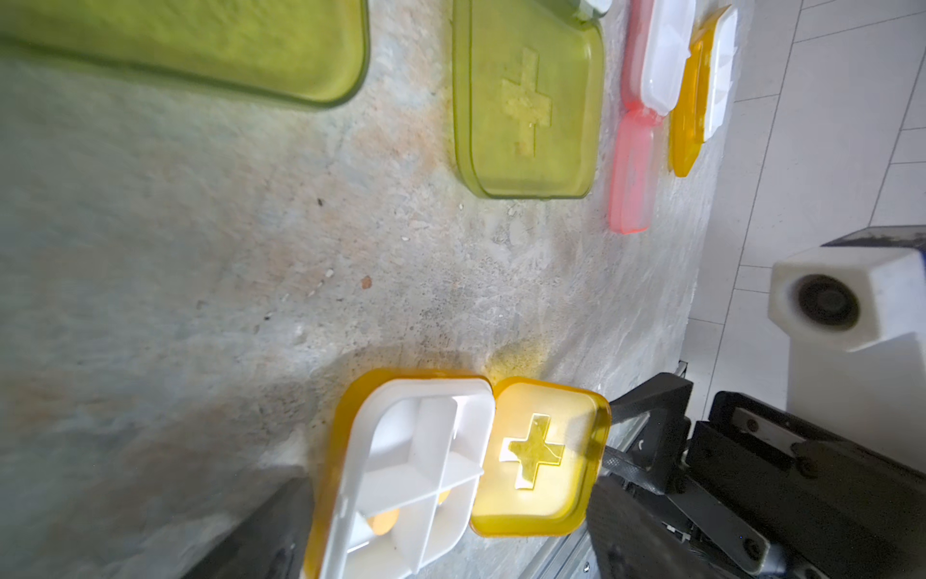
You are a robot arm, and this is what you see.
lateral delta fingertips to the cross @ x=528, y=105
Report lengths in m. Tell me briefly. Answer: Maybe 0.031 m right.
how far in front of the tool tip is the cross @ x=528, y=105, along the approach
Report lengths in m. Tell me briefly. Answer: Roughly 0.083 m ahead of the tips.
Where is the cross @ x=528, y=105 vertically relative to where my hand is pointing, in the wrist camera image (m)? Tell me briefly. Answer: 0.096 m up in the tool frame.
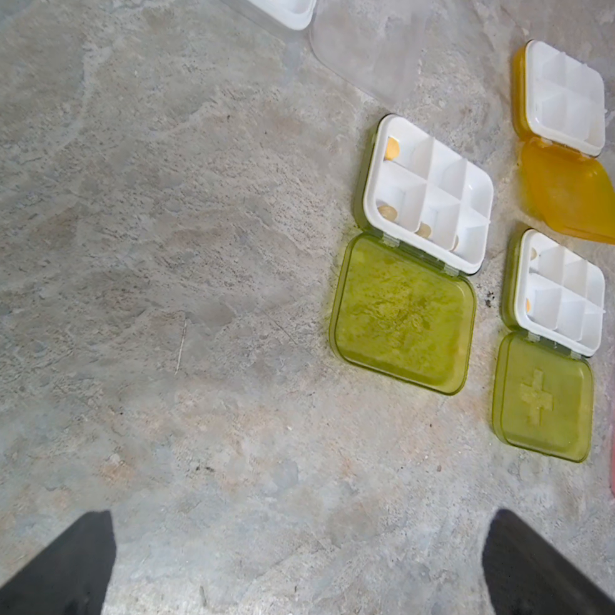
lateral delta fingertips to the cross
Report lengths in m. Tell me briefly. Answer: Maybe 0.165 m right.
how far in front of the tool tip is the cross, along the approach
Report lengths in m. Tell me briefly. Answer: Roughly 0.161 m ahead of the tips.
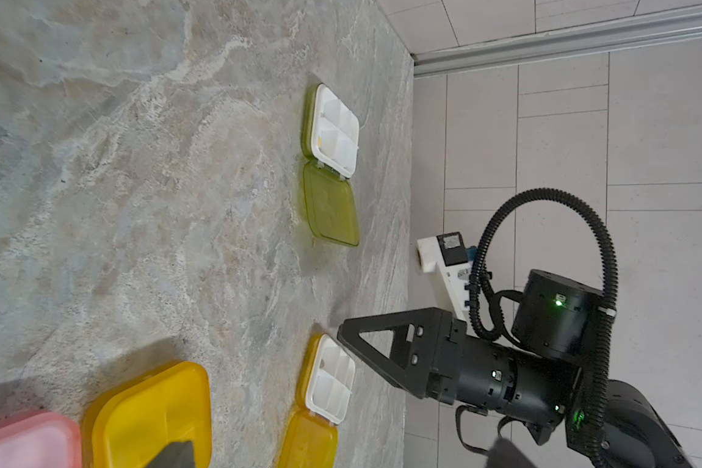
lateral delta fingertips to the white tray @ x=333, y=119
Report lengths in m. Tell me briefly. Answer: Maybe 0.005 m left.
how far in front of the tool tip is the white tray @ x=333, y=119, along the approach
Report lengths in m. Tell me briefly. Answer: Roughly 0.335 m ahead of the tips.
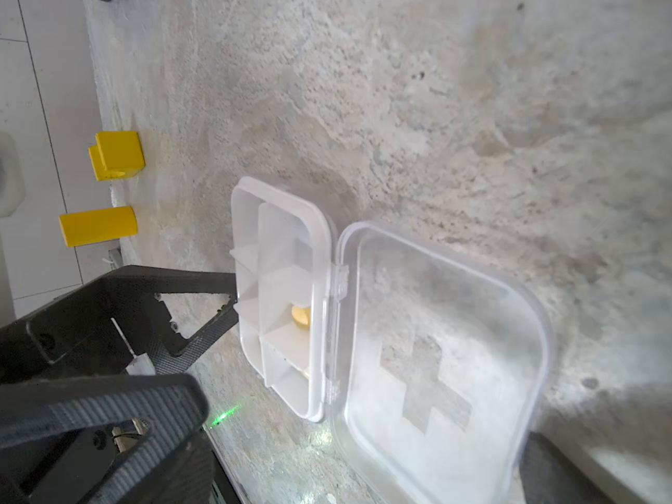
lateral delta fingertips to the cross
Report lengths in m. Tell me briefly. Answer: Maybe 0.019 m right.
how far in front of the tool tip is the cross, along the approach
Report lengths in m. Tell me briefly. Answer: Roughly 0.031 m ahead of the tips.
